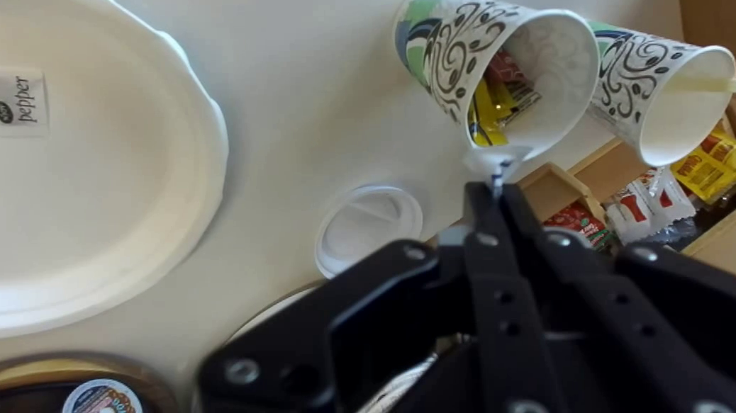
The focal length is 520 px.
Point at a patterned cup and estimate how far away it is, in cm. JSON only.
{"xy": [661, 117], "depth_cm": 38.5}
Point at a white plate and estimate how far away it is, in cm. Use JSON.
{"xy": [81, 197], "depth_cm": 30.7}
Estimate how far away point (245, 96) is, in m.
0.322
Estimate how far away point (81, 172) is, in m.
0.300
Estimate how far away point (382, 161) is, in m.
0.402
